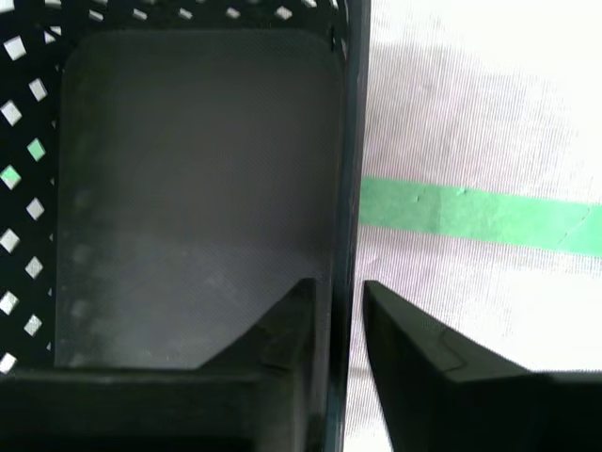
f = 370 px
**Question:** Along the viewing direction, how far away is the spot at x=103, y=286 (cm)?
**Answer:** 15.2 cm

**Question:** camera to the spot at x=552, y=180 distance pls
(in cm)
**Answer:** 13.2 cm

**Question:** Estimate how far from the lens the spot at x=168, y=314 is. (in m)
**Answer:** 0.149 m

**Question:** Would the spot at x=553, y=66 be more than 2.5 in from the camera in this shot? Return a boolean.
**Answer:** True

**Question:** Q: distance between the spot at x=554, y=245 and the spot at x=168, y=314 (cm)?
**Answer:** 15.1 cm

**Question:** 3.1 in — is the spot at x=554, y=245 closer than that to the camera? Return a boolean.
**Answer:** False

